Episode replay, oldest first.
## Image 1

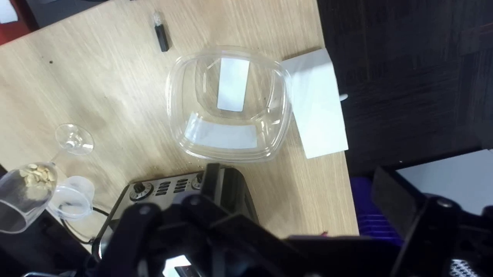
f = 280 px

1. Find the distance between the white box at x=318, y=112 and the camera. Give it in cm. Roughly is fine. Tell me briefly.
About 48cm from the camera.
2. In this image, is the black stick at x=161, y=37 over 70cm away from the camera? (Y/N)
N
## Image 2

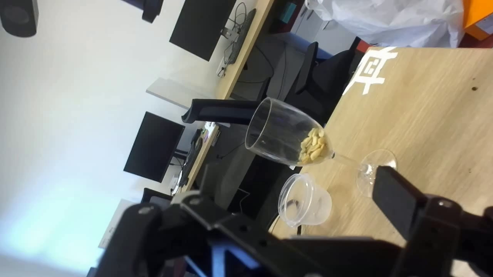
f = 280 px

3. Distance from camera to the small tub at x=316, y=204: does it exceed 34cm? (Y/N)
Y
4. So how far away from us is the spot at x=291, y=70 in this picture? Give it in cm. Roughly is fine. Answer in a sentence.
That's 269cm.
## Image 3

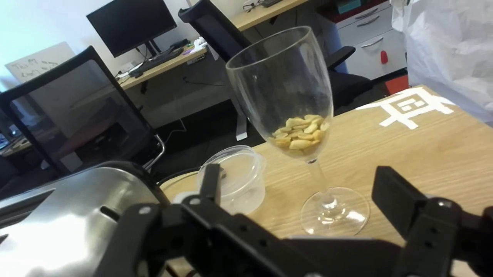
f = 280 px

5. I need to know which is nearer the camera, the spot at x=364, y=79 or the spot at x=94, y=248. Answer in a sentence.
Pretty sure it's the spot at x=94, y=248.
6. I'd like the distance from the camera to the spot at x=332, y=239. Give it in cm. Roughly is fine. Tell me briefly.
10cm, roughly.
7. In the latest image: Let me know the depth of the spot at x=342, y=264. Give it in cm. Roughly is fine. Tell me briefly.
Around 8cm.
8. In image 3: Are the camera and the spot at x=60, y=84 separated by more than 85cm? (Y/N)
Y
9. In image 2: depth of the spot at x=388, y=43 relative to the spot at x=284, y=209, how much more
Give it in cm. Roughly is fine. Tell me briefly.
By about 12cm.
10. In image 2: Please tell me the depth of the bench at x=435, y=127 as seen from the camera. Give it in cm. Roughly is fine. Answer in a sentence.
The camera is 37cm from the bench at x=435, y=127.
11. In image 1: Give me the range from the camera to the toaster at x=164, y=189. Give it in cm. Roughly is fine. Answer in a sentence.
The depth is 59cm.
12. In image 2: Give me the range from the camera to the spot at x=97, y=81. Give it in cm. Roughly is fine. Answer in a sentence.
The depth is 270cm.
